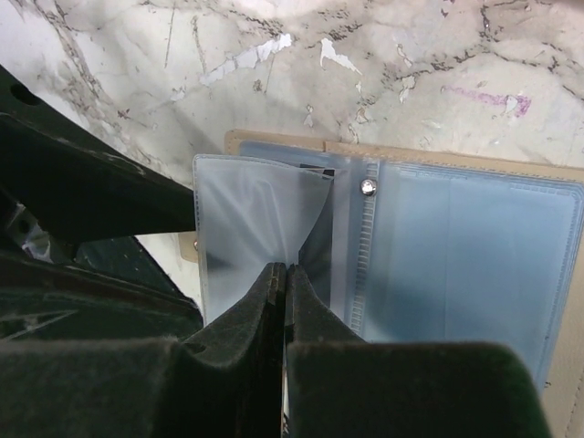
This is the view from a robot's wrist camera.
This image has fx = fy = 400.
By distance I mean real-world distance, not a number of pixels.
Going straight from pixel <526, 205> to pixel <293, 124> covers 9 cm.
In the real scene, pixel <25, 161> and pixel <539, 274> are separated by 18 cm, point to point.
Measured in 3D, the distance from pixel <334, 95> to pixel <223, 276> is 8 cm.
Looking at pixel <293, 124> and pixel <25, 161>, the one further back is pixel <293, 124>.
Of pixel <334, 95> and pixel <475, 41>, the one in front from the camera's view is pixel <475, 41>.
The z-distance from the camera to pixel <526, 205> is 12 cm.
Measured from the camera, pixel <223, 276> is 16 cm away.
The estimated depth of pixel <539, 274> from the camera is 12 cm.
